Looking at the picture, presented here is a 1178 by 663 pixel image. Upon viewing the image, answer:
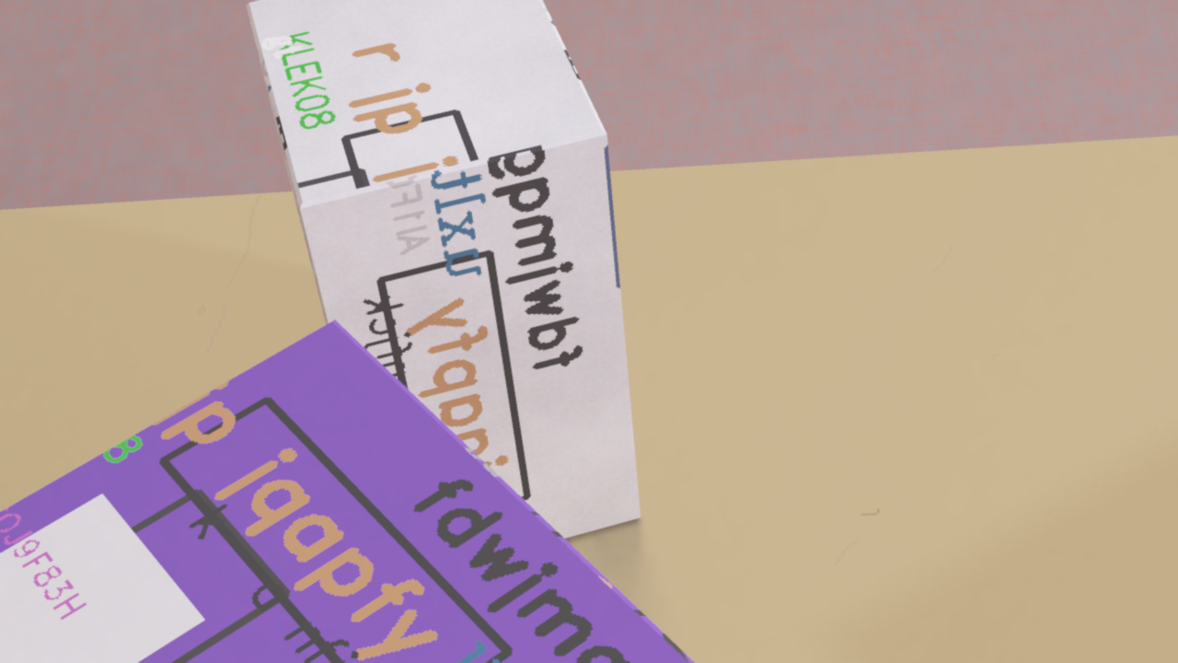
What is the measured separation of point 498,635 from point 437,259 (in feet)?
0.69

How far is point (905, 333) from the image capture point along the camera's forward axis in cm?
49.4

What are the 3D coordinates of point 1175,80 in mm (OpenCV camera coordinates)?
(605, -259, 1874)

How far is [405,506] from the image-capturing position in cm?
18.7

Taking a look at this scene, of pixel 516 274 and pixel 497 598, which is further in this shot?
pixel 516 274

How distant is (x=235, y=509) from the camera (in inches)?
7.42

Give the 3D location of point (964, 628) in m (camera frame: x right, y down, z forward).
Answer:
(0.088, 0.069, 0.424)

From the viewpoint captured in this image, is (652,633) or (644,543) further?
(644,543)

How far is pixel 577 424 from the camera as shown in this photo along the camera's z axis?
1.393 ft

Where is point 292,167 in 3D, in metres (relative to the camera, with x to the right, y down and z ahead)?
(-0.060, -0.033, 0.368)

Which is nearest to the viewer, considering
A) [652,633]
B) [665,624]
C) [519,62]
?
[652,633]

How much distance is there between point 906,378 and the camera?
48.2 centimetres

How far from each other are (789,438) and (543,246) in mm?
115

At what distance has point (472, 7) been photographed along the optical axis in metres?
0.40

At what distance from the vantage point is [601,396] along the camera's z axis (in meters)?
0.42

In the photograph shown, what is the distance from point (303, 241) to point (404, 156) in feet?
0.59

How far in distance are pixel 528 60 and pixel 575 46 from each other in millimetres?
1629

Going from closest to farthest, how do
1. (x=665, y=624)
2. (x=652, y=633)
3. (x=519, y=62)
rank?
(x=652, y=633) < (x=519, y=62) < (x=665, y=624)

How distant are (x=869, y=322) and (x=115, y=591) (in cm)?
34.0

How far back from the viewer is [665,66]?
1.96 m

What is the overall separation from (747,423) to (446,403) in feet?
0.33

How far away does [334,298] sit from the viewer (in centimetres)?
37.7
